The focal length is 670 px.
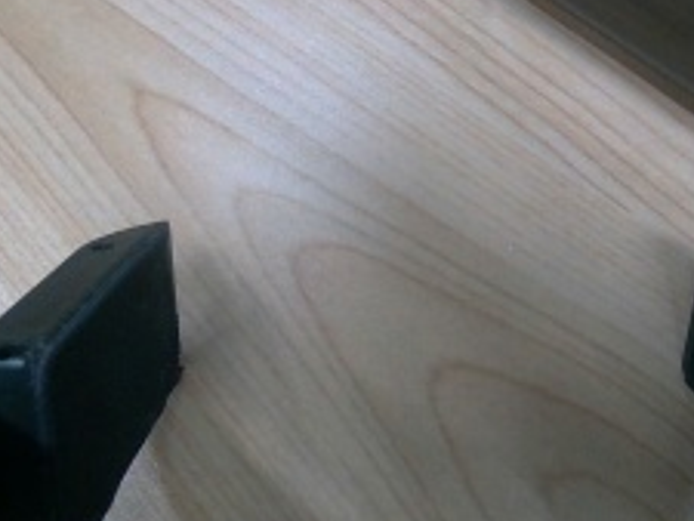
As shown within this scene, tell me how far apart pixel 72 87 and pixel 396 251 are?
0.071m

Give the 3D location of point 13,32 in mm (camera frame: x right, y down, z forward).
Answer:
(-67, -46, 135)

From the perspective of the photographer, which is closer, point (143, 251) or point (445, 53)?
point (143, 251)

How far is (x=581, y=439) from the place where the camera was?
0.097m

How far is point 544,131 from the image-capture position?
0.121m

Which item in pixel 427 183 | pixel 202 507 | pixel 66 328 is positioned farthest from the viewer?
pixel 427 183

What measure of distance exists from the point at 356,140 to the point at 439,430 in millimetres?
53

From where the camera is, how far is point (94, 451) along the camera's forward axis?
0.231 ft

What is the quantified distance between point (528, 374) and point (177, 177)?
0.223 ft

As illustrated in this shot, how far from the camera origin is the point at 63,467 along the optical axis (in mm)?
65

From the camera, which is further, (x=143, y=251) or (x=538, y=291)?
(x=538, y=291)

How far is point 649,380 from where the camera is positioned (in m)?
0.101

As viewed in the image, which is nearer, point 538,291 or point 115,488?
point 115,488

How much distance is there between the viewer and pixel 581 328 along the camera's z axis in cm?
10.5

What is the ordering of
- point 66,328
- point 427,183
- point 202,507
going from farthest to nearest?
point 427,183
point 202,507
point 66,328

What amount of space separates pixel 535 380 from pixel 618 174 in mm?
42

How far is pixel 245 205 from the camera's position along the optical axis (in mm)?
116

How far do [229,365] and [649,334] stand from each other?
6.5 centimetres

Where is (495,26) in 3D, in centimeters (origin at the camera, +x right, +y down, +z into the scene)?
(3.0, -4.7, 13.3)

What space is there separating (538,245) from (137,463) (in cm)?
7.1

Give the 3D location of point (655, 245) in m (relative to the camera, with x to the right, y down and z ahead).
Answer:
(0.052, -0.003, 0.111)

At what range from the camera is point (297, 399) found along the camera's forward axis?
10.1 cm

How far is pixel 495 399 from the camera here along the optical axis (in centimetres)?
10.0
